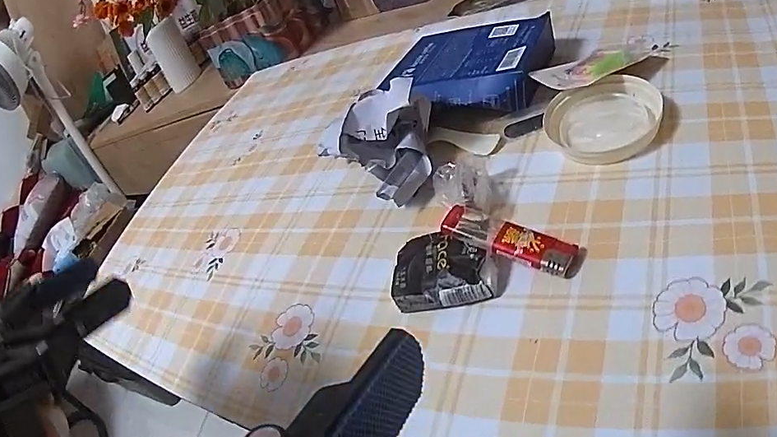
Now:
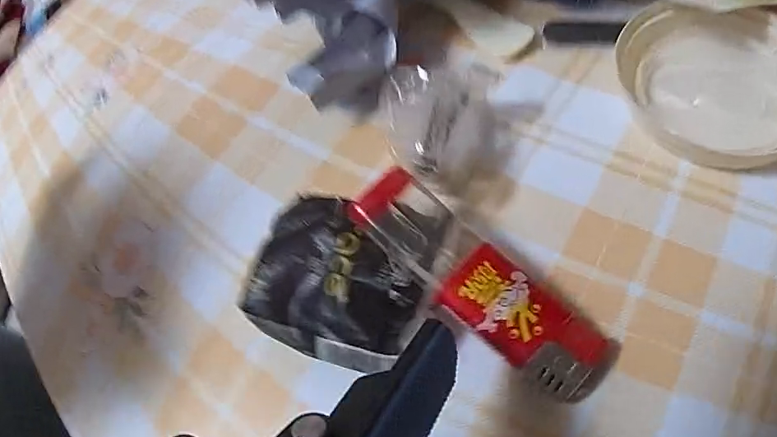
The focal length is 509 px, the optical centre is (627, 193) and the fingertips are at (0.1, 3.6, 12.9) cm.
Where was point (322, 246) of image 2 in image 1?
[430, 252]
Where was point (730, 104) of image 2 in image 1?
[614, 129]
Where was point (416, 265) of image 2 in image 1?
[479, 239]
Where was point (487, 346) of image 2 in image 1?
[521, 263]
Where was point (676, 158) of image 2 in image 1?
[591, 166]
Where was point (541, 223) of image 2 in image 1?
[533, 216]
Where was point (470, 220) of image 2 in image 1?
[498, 220]
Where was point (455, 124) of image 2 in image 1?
[477, 185]
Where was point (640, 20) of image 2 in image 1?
[553, 106]
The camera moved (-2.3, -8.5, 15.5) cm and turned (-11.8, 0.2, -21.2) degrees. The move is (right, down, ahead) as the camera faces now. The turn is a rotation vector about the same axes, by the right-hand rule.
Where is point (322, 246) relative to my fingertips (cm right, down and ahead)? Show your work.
Match in image 1: (430, 252)
Lens distortion: large, but it mostly cancels out here
With the camera's turn undone = (430, 252) rotated by (11.8, -0.2, 21.2) degrees = (437, 72)
Parallax in y = 72 - 246 = -174 px
Pixels from centre = 72 - 193 = -121 px
Depth = (focal length · move down - pixels from centre · move ahead) / parallax = (509 · (-8.5) - (-121) · 15.5) / (-174) = (-4326.5 - (-1875.5)) / (-174) = -2451 / (-174) = 14.1 cm
Right of the camera ≈ -9.8 cm
Down from the camera ≈ 1.7 cm
Offset = (right, down, depth) - fingertips = (-9.8, 1.7, 14.1) - (0.1, 3.6, 12.9) = (-9.9, -1.9, 1.2) cm
Would closing now pinch that exact spot? no
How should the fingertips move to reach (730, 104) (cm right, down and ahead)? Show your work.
Match in image 1: (614, 129)
Lens distortion: small
With the camera's turn undone = (614, 129) rotated by (11.8, -0.2, 21.2) degrees = (657, 20)
Parallax in y = 20 - 104 = -84 px
Pixels from centre = 20 - 193 = -173 px
Depth = (focal length · move down - pixels from centre · move ahead) / parallax = (509 · (-8.5) - (-173) · 15.5) / (-84) = (-4326.5 - (-2681.5)) / (-84) = -1645 / (-84) = 19.6 cm
Right of the camera ≈ 4.1 cm
Down from the camera ≈ -3.5 cm
Offset = (right, down, depth) - fingertips = (4.1, -3.5, 19.6) - (0.1, 3.6, 12.9) = (4.0, -7.1, 6.7) cm
Would closing now pinch that exact spot? no
